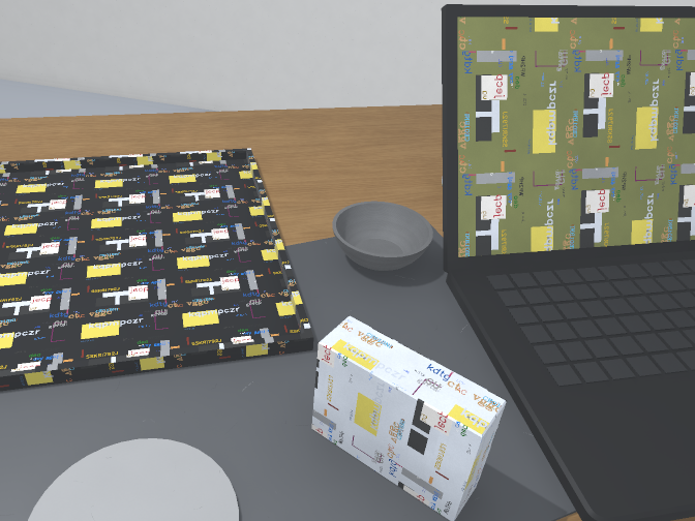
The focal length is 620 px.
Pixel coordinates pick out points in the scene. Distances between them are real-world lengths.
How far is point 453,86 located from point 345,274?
6.36 inches

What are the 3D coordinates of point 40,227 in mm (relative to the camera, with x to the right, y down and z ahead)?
(-250, -27, 492)

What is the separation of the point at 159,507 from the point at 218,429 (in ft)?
0.187

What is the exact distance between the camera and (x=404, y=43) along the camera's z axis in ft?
8.106

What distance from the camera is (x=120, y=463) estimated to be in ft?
1.068

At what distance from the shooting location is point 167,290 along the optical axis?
1.454ft

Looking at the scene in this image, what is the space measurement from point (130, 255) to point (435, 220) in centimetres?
26.5

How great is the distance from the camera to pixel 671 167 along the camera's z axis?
51.1 cm

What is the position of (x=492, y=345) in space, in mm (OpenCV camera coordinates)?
(96, 57, 415)

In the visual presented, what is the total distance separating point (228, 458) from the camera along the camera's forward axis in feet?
1.112

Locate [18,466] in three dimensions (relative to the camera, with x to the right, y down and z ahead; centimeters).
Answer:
(-17.6, 11.0, 32.2)

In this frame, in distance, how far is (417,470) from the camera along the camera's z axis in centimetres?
31.9

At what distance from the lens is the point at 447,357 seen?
0.419 metres

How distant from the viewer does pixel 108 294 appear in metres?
0.435

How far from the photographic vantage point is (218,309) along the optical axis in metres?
0.432

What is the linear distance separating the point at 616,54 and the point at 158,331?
0.399m
